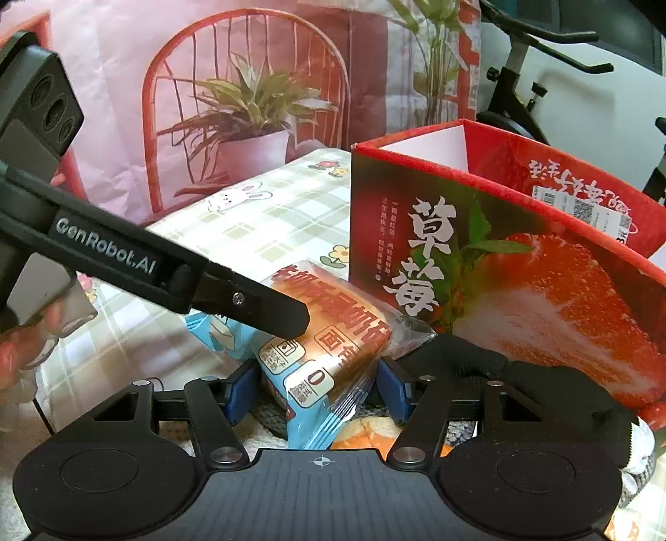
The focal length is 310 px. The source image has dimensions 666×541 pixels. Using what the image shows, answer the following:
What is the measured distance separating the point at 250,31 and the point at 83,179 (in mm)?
378

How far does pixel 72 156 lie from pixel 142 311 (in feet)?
1.11

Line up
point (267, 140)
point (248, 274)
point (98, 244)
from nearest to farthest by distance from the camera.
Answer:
1. point (98, 244)
2. point (248, 274)
3. point (267, 140)

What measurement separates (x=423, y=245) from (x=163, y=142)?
1.529 ft

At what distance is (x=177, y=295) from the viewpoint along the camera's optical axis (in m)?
0.09

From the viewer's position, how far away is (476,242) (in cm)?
15.1

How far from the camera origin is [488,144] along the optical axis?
29.3cm

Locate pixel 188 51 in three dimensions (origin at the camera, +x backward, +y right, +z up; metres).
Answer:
(-0.358, -0.209, 0.386)

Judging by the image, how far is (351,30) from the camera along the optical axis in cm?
46.8

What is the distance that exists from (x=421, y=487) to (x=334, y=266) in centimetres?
26.1

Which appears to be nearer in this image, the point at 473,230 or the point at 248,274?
the point at 473,230

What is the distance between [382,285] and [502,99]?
3.321 feet

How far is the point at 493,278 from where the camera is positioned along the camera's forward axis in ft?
0.50

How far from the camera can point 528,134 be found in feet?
2.45

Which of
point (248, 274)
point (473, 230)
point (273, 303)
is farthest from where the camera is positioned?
point (248, 274)

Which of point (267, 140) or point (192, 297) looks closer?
point (192, 297)

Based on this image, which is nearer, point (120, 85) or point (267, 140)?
point (120, 85)

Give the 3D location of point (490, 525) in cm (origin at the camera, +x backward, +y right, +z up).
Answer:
(-3.3, 2.7, -3.7)

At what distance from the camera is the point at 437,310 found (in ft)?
0.64

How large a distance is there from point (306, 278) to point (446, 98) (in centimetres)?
83.2

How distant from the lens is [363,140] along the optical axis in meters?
0.66

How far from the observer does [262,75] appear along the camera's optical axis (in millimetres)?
452

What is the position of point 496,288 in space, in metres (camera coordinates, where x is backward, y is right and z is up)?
(-0.155, 0.100, 0.001)
